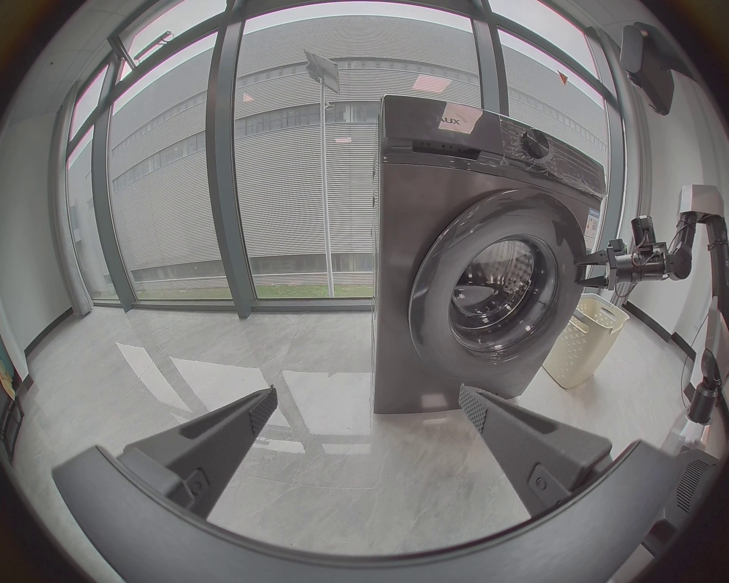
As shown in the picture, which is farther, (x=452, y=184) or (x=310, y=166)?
(x=310, y=166)

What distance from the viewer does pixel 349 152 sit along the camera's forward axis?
867 mm

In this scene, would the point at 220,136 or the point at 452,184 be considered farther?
the point at 220,136

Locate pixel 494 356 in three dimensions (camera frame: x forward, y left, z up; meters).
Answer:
(0.476, -0.368, -0.183)

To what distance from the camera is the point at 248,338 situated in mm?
960

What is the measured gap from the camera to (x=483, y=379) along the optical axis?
0.515m

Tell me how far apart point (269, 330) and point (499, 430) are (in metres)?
1.153

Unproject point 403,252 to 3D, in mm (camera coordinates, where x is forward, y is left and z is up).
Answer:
(350, -71, 70)

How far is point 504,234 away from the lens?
0.325m

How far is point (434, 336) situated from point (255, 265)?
1150 mm

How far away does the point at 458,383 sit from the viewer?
20.49 inches

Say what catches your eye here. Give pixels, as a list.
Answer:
- basket (585, 342)

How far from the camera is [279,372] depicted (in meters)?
0.770

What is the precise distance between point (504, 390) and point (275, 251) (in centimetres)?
130.8

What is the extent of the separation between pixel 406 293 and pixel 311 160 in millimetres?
915

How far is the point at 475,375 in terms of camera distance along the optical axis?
505mm

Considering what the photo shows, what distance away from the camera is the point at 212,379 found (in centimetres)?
68.9

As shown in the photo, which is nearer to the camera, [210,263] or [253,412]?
[253,412]
